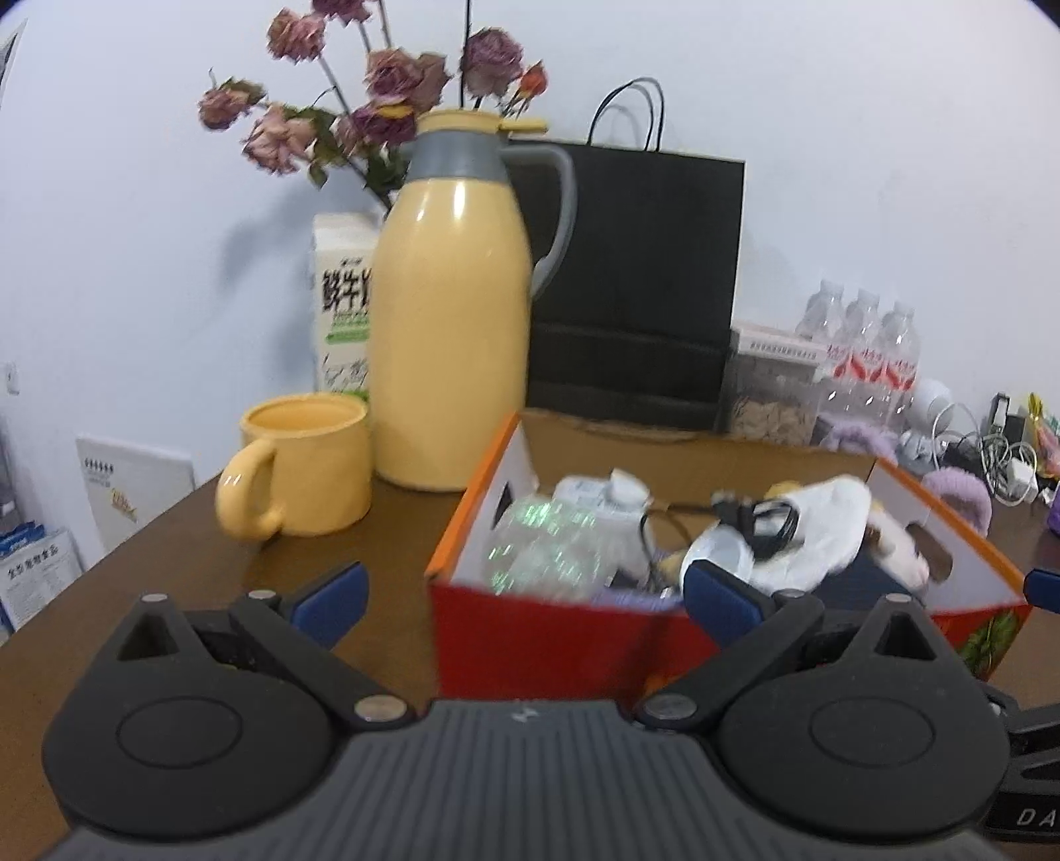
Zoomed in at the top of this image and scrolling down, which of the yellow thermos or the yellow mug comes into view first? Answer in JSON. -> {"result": "the yellow thermos"}
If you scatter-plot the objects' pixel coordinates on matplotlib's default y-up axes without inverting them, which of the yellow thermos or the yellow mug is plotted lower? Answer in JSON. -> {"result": "the yellow thermos"}
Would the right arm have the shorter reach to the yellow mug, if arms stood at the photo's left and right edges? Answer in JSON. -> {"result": "no"}
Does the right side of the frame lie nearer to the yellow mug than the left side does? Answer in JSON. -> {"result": "no"}
